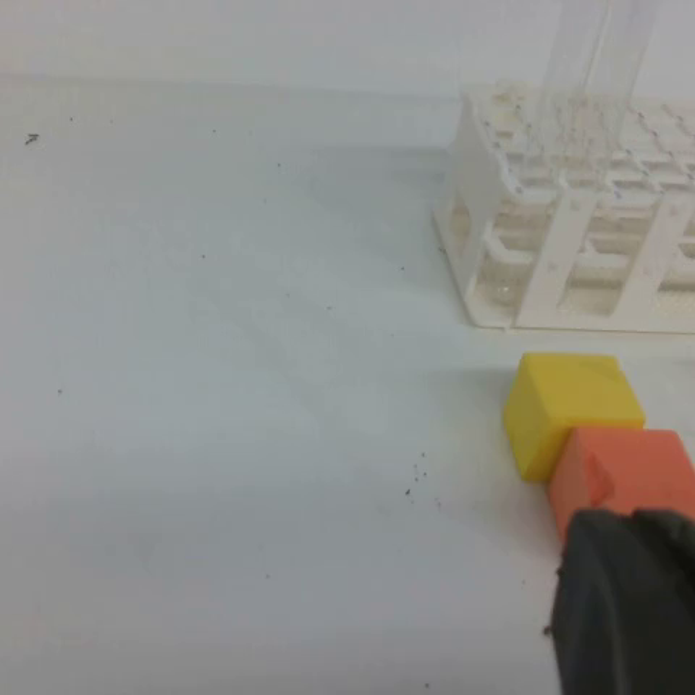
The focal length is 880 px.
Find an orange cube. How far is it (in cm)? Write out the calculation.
Pixel: (627, 469)
Endpoints: (549, 487), (694, 470)
Span in the image = sqrt((694 - 549)**2 + (487 - 470)**2) = 146 px
True span ~ 4.5 cm
Distance from the camera = focal length * true span / span in the image = 880 * 4.5 / 146 = 27.1 cm
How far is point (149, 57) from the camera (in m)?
0.527
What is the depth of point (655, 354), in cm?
36.4
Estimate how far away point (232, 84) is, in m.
0.540
